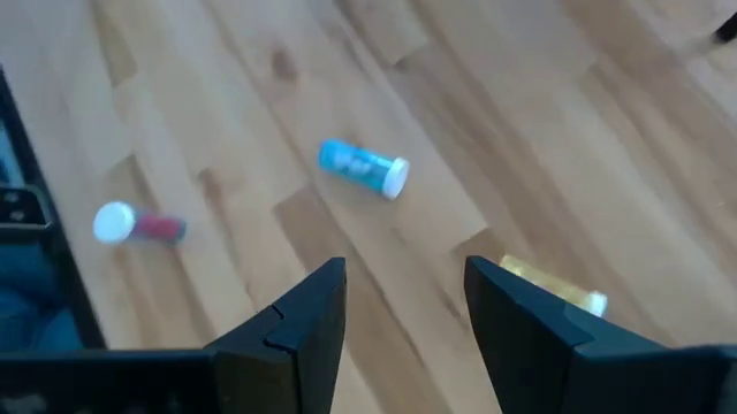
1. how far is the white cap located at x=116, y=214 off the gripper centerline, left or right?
18.8 centimetres to the left
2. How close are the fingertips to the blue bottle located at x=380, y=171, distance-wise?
About 15.4 centimetres
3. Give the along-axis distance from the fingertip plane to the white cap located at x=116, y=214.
About 13.8 centimetres
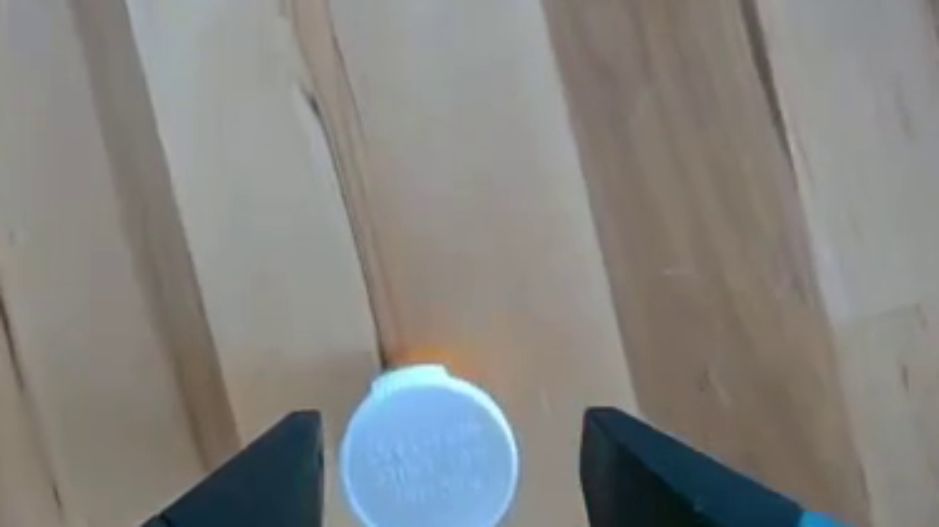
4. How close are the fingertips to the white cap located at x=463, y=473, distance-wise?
About 0.9 centimetres
